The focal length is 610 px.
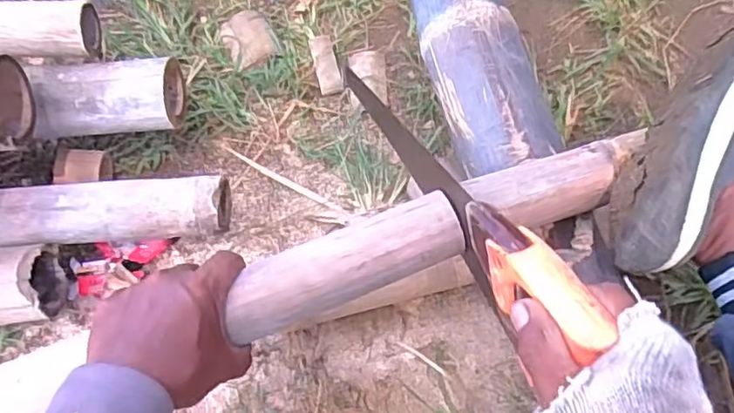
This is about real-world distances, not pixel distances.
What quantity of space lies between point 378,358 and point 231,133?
372 millimetres

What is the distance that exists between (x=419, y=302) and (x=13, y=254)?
15.66 inches

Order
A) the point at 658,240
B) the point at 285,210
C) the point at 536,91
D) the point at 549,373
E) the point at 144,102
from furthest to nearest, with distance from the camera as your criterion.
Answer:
the point at 285,210, the point at 144,102, the point at 536,91, the point at 658,240, the point at 549,373

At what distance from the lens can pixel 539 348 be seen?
32.3 centimetres

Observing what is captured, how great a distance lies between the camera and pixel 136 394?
361mm

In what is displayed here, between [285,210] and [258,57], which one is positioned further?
[258,57]

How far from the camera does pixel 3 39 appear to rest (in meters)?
0.657

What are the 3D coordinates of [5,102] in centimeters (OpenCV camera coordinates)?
(-34.2, -9.9, 58.0)

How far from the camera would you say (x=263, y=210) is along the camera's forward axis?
29.16 inches

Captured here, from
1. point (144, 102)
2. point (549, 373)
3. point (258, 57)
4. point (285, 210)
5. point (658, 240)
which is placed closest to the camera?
point (549, 373)

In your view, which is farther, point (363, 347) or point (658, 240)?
point (363, 347)

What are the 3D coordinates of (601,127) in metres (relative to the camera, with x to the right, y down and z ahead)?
(0.289, -0.097, 0.756)

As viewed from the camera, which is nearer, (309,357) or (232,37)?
(309,357)

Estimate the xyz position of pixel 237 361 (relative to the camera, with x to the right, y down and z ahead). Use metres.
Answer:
(-0.093, 0.111, 0.439)

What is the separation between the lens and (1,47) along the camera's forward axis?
658mm

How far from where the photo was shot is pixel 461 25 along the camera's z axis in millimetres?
602

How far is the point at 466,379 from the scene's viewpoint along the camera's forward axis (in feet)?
1.891

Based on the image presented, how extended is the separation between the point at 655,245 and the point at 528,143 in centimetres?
15.3

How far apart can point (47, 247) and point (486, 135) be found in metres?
0.449

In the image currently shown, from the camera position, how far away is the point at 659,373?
29.2 centimetres

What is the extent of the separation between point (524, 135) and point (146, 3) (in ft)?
1.986

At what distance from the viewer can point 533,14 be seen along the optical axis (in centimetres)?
86.4
